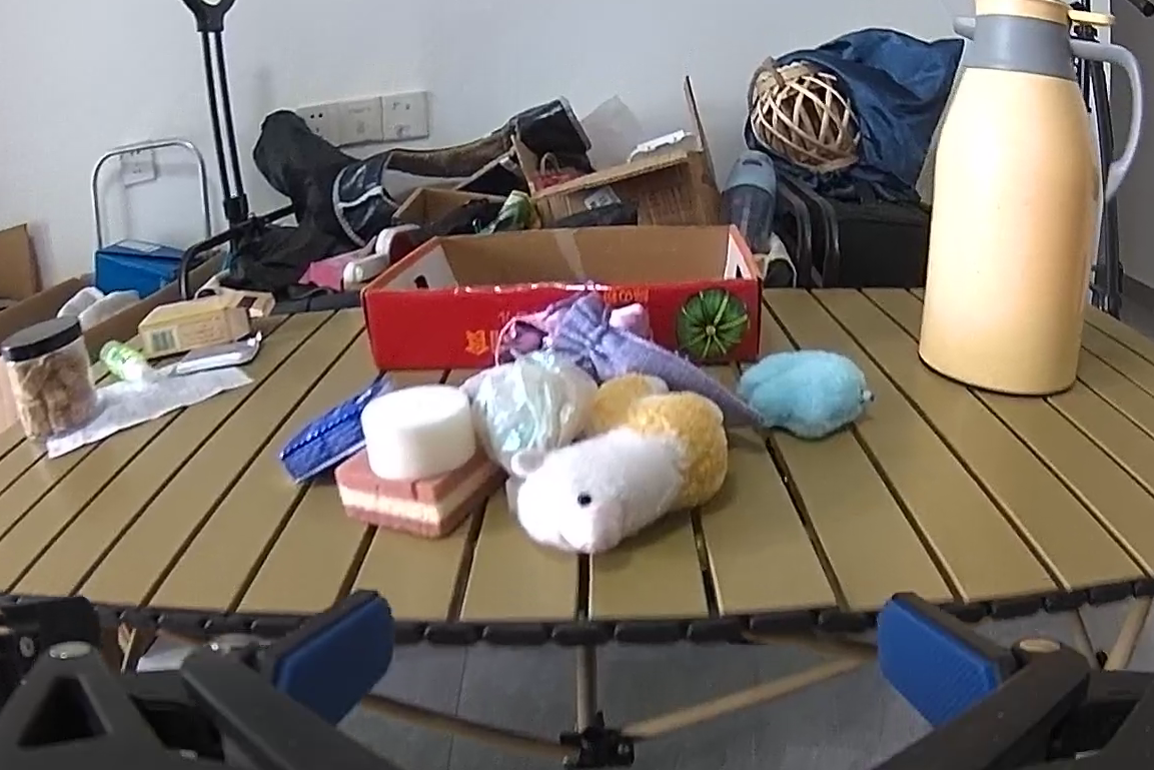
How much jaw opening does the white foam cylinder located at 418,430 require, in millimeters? 61 mm
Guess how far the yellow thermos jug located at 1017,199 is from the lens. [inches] 18.8 in
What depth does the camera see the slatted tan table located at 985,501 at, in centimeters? 40.1 cm
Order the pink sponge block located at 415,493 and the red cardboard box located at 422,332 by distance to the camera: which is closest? the pink sponge block
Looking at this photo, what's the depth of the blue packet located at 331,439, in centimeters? 42.4 cm
